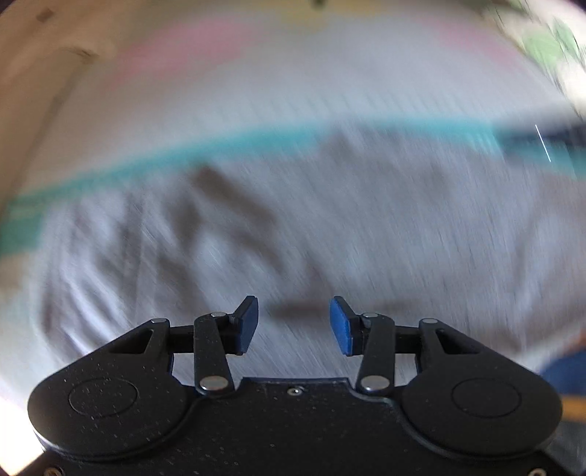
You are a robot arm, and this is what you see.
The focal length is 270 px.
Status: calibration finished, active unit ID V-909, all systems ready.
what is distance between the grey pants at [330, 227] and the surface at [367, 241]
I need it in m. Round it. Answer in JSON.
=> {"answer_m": 0.03}
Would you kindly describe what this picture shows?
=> A black gripper with blue fingertips is held over a grey garment that is spread out on a pale surface with a teal stripe.
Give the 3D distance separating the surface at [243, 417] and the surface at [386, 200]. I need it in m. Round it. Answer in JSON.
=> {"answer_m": 0.23}
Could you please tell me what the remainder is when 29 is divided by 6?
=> The remainder is 5.
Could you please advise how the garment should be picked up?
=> Gently pinch it by an edge
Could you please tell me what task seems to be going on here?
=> Folding or arranging clothing
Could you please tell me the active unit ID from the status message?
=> V-909
